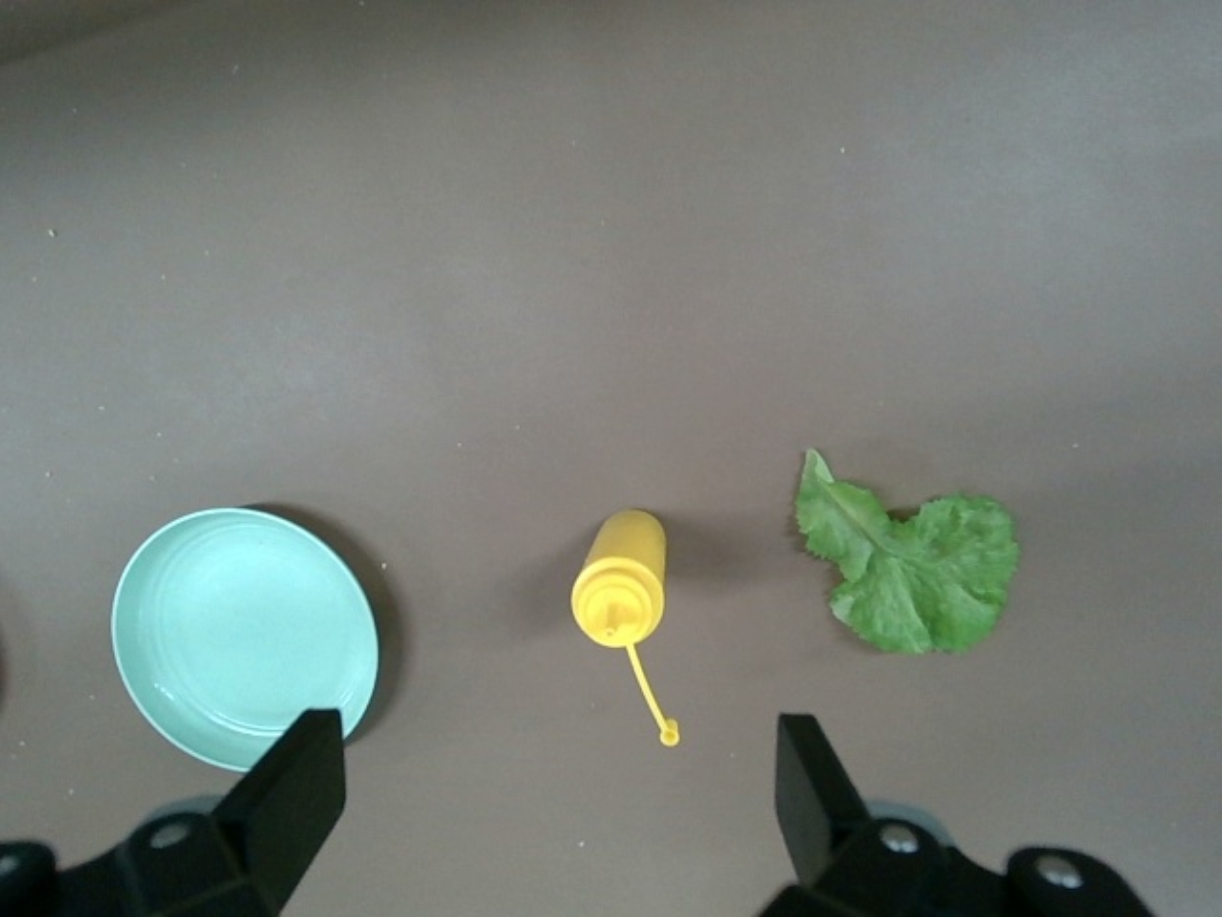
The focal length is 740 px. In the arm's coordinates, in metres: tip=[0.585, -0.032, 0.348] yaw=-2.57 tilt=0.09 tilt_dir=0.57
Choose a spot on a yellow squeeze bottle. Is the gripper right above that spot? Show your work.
Yellow squeeze bottle: at (617, 591)
Spot straight below the gripper: (643, 489)
Error right in the picture ≈ -0.006 m
Error up in the picture ≈ -0.027 m
Picture right, in the arm's axes = (cos(yaw), sin(yaw)) = (cos(-2.57), sin(-2.57)) = (-0.841, -0.541)
Picture up, in the arm's axes = (-sin(yaw), cos(yaw)) = (0.541, -0.841)
Move = error right * picture right + error up * picture up = -0.006 * (-0.841, -0.541) + (-0.027) * (0.541, -0.841) = (-0.010, 0.026) m
Target = tip + move = (0.585, -0.032) + (-0.010, 0.026) = (0.575, -0.006) m
Length of the move = sqrt((-0.010)^2 + 0.026^2) = 0.028 m
Lined up (within 0.02 m)? 0.028 >= 0.02, so no
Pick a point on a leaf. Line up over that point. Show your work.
Leaf: at (927, 577)
Spot straight below the gripper: (643, 489)
Error right in the picture ≈ 0.191 m
Error up in the picture ≈ -0.058 m
Picture right, in the arm's axes = (cos(yaw), sin(yaw)) = (cos(-2.57), sin(-2.57)) = (-0.841, -0.541)
Picture up, in the arm's axes = (-sin(yaw), cos(yaw)) = (0.541, -0.841)
Move = error right * picture right + error up * picture up = 0.191 * (-0.841, -0.541) + (-0.058) * (0.541, -0.841) = (-0.192, -0.055) m
Target = tip + move = (0.585, -0.032) + (-0.192, -0.055) = (0.393, -0.087) m
Length of the move = sqrt((-0.192)^2 + (-0.055)^2) = 0.200 m
Lined up already (within 0.02 m)? 0.200 >= 0.02, so no
